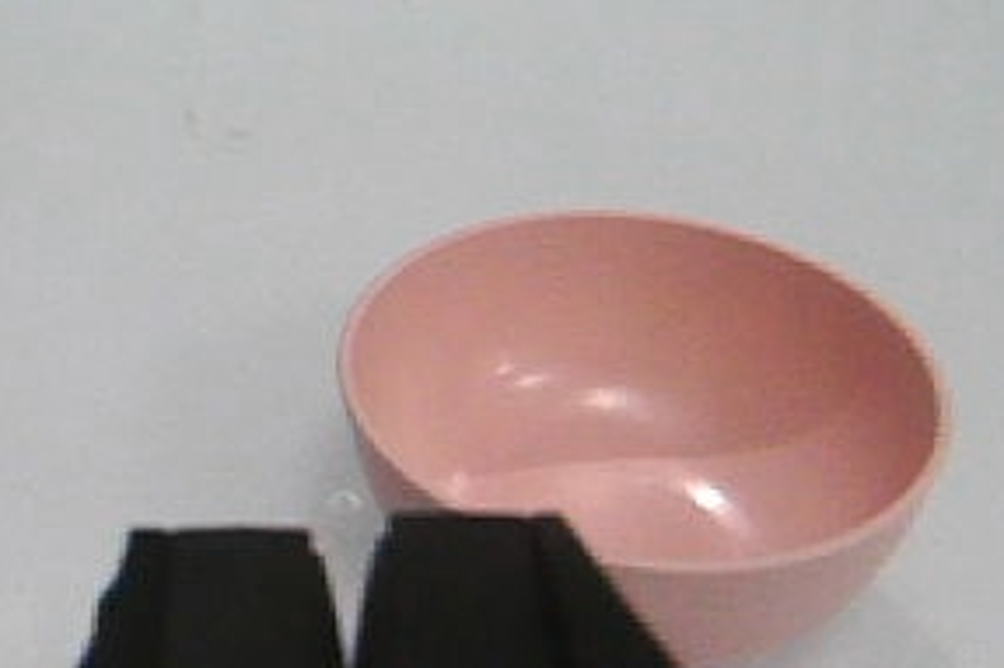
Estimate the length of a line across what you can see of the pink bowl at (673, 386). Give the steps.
Actual size ≈ 13.5 cm
Edges: (390, 272), (893, 541)
Size in pixels = √((893 − 390)² + (541 − 272)²) = 570 px
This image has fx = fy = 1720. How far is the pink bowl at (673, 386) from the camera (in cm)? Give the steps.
Depth = focal length × actual size / size in pixels = 1720 × 13.5 / 570 = 40.7 cm
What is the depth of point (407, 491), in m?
0.362
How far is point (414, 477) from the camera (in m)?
0.361
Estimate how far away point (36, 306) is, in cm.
51.1
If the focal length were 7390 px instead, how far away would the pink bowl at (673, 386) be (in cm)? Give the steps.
Depth = focal length × actual size / size in pixels = 7390 × 13.5 / 570 = 175.0 cm
